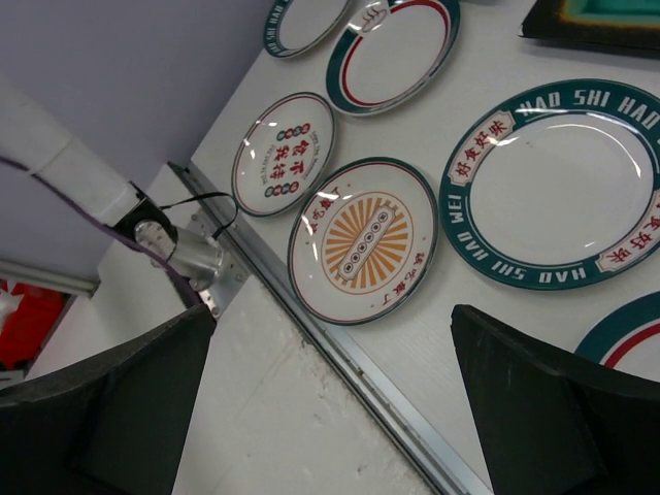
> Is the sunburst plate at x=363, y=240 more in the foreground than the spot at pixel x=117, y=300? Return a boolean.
True
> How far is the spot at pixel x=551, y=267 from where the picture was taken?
That's 33.9 cm.
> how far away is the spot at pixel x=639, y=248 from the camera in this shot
I'd estimate 30.4 cm.
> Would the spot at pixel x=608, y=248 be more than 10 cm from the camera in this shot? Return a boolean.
True
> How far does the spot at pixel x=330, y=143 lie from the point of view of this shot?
About 53.2 cm.
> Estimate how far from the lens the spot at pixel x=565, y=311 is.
About 32.6 cm from the camera.
